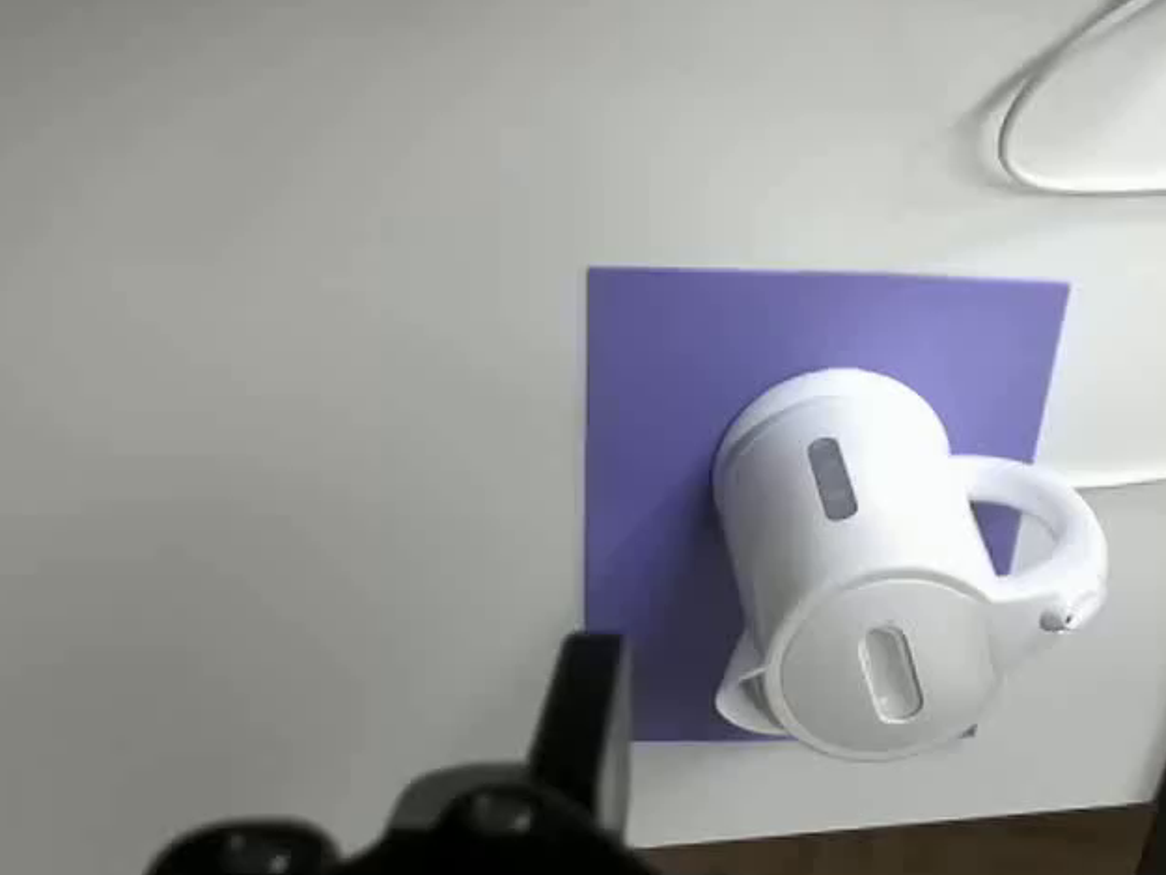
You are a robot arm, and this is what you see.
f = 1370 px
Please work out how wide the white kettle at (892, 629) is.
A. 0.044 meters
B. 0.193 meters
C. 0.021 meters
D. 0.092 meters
B

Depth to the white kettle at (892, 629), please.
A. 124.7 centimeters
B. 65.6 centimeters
B

